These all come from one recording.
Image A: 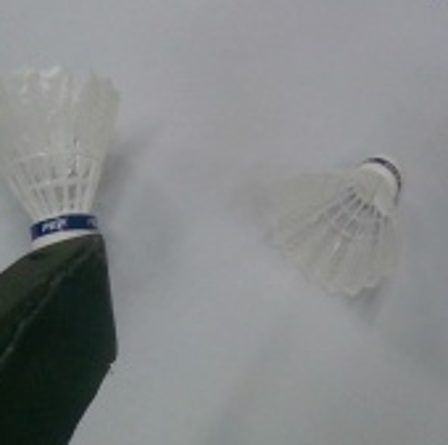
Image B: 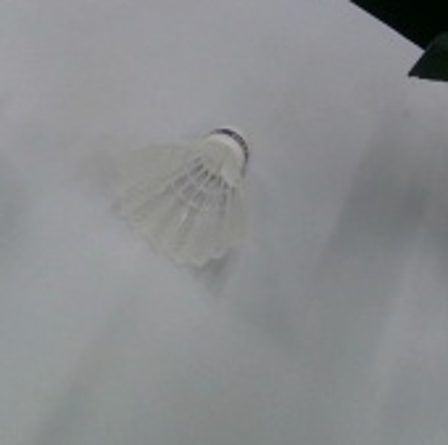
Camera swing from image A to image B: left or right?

right

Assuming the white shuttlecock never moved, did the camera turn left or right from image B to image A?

left

